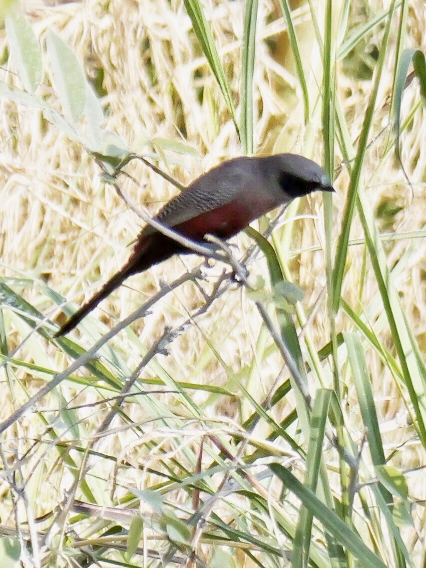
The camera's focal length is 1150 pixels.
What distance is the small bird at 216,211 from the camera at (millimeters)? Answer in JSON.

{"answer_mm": 424}

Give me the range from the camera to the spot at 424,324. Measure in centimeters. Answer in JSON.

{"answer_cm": 53.2}

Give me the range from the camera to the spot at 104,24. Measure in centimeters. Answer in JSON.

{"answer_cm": 54.4}

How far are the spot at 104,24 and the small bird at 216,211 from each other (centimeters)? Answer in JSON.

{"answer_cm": 16.2}

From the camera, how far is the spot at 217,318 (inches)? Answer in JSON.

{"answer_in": 20.4}

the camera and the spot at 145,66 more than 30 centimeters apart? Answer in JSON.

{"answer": true}

